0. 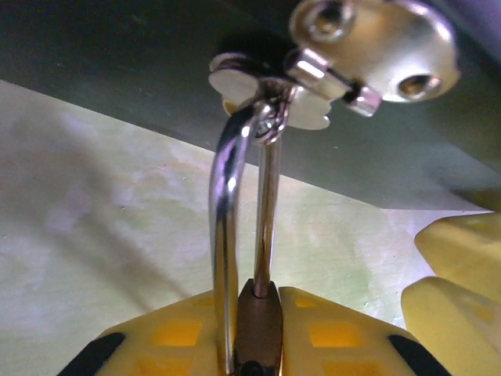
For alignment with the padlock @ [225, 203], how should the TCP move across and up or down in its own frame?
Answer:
Left by 0.004 metres, up by 0.049 metres.
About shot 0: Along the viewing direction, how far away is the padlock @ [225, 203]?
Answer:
About 0.045 metres.
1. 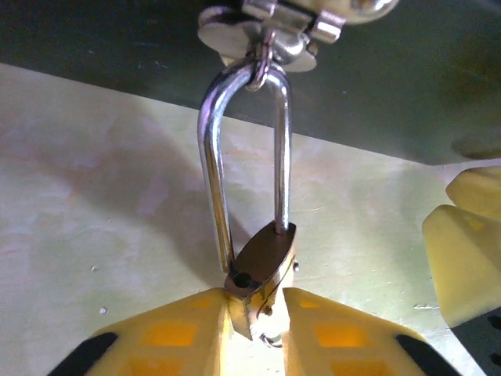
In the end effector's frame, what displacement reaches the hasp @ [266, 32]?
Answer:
Right by 0.002 metres, up by 0.070 metres, back by 0.008 metres.
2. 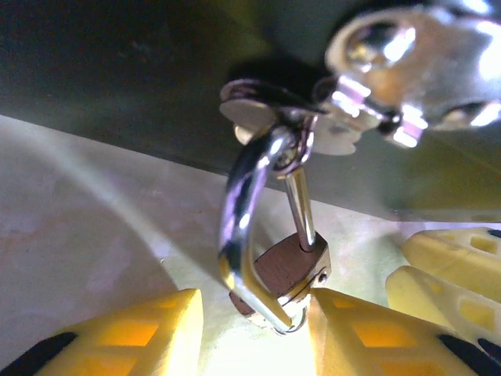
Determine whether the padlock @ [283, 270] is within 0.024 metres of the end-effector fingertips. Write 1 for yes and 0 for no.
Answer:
1
